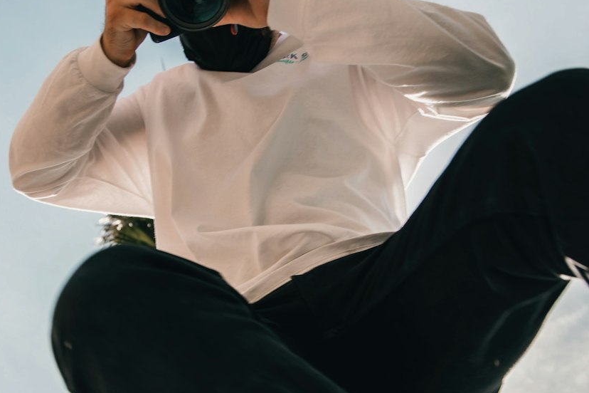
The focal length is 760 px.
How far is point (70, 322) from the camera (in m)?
0.586
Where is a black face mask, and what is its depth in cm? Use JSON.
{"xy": [227, 47], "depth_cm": 102.8}
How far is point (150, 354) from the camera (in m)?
0.563
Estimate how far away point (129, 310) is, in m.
0.575
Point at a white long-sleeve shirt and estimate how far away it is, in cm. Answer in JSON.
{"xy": [270, 132], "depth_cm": 91.6}
